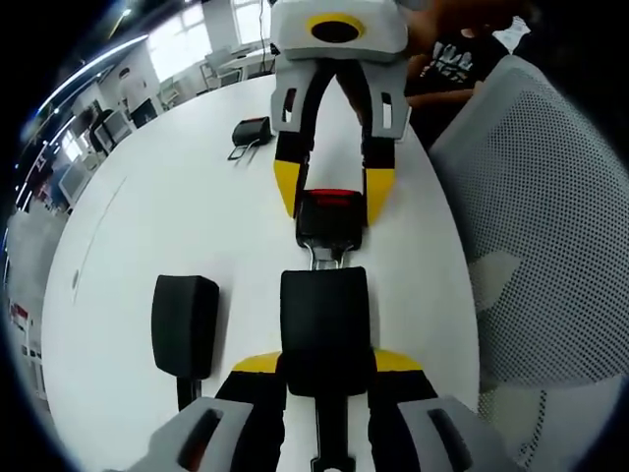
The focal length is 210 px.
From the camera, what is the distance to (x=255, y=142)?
0.745ft

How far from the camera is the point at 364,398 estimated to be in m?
0.106

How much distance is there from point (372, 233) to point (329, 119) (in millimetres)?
199

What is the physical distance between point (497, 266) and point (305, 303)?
0.547ft

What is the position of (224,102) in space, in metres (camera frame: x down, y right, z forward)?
(-0.355, -0.239, 0.367)

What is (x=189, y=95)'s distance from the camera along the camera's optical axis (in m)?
2.434

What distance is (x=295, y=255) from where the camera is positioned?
157 mm

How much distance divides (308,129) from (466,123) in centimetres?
16.9

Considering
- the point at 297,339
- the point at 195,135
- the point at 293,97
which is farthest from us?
the point at 195,135

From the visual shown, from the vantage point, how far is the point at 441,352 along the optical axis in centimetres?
11.4

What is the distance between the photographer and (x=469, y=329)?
0.118 meters

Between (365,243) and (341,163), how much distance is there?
3.82 inches

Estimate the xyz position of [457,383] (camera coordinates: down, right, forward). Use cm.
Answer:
(9.3, 9.3, 10.1)

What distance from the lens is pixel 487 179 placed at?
0.142m

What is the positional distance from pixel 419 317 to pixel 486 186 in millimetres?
138

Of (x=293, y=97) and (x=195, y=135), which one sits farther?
(x=195, y=135)

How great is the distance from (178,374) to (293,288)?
0.105m

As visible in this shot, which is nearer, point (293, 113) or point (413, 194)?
point (293, 113)

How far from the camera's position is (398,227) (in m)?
0.162

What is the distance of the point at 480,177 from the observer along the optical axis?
0.152m

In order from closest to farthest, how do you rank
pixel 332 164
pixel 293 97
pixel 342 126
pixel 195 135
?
pixel 293 97 → pixel 332 164 → pixel 342 126 → pixel 195 135

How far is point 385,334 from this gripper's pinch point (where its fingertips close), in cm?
3.9

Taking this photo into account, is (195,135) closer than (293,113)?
No

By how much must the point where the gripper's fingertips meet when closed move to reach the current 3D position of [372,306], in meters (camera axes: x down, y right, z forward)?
(-0.021, 0.030, 0.019)

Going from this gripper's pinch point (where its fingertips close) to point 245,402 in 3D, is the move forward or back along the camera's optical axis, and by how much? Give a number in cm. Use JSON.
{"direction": "back", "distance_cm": 5.9}

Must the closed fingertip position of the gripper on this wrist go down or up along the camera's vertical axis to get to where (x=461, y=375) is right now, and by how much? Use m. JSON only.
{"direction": "down", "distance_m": 0.029}

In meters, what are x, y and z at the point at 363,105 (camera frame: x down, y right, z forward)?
(-0.106, 0.029, 0.125)
